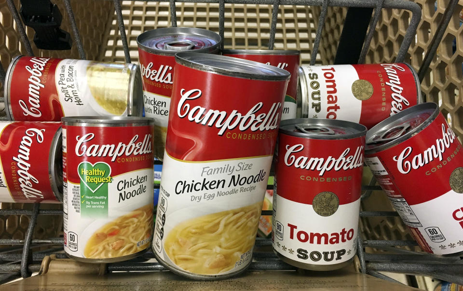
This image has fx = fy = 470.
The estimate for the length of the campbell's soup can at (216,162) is 144 mm.
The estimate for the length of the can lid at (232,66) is 78 mm.
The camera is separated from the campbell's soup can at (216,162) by 295 mm.
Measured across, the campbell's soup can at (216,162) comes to 68 mm.
